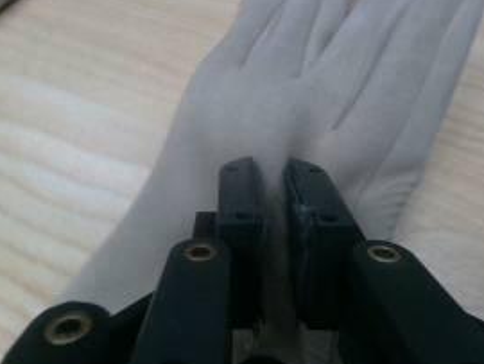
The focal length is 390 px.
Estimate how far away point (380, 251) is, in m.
0.07
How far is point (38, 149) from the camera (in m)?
0.13
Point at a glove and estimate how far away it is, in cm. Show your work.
Location: (321, 86)
Endpoints: (184, 94), (411, 190)
Size in pixels = √((411 - 184)² + (190 - 94)²) = 246 px
Real size ≈ 7.7 cm
Depth = focal length × real size / size in pixels = 390 × 7.7 / 246 = 12.2 cm
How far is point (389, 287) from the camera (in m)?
0.06
